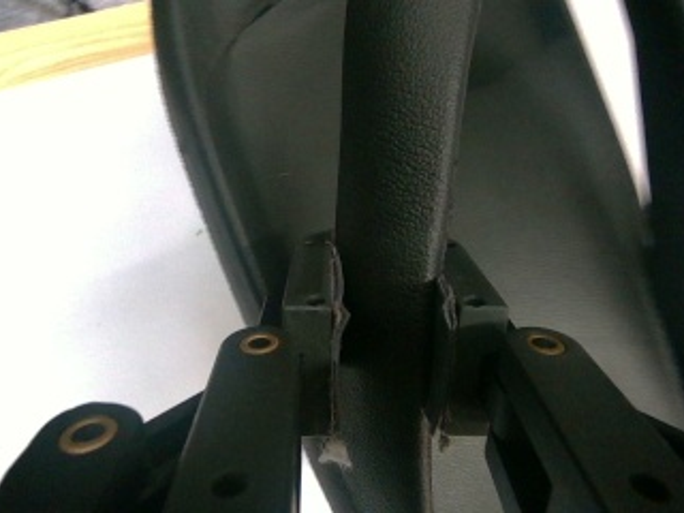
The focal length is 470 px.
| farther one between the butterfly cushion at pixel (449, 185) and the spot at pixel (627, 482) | Can't see any butterfly cushion |
| strap position in the image | (392, 193) |
| the spot at pixel (413, 182)/the spot at pixel (116, 400) closer to camera | The spot at pixel (413, 182) |
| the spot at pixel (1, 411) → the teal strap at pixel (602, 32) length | Not found |
